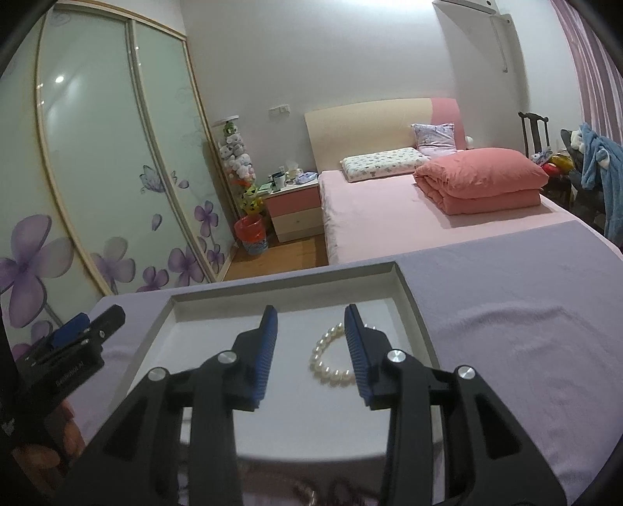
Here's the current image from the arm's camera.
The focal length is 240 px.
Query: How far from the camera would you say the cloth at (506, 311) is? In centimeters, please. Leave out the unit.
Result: 19.2
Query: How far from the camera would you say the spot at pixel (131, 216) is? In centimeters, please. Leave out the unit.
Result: 97.1
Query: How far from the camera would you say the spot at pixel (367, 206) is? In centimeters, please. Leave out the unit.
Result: 123.9
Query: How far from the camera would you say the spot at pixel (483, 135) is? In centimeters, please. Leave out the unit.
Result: 174.4
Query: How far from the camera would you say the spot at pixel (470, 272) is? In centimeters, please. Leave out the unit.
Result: 26.2
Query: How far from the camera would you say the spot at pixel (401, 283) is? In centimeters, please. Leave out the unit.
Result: 24.8
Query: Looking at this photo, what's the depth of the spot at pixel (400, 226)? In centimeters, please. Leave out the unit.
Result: 100.5
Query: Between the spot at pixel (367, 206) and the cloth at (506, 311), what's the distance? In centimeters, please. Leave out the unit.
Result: 109.7
